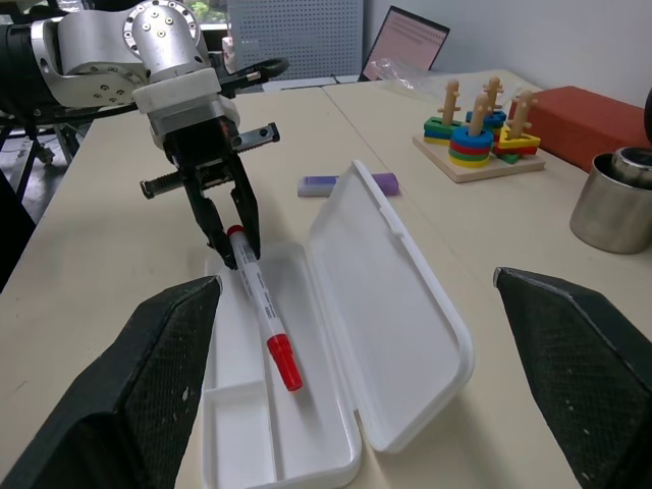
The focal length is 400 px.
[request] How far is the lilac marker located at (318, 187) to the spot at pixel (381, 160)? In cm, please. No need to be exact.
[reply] Approximately 13 centimetres
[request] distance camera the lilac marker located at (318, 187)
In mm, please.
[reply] Approximately 451 millimetres
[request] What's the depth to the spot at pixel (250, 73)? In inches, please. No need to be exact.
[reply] Approximately 12 inches
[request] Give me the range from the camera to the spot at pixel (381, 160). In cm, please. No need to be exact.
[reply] Approximately 53 centimetres
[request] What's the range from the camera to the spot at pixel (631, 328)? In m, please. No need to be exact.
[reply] Approximately 0.07 metres
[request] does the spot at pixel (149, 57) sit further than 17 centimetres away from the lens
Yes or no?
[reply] Yes
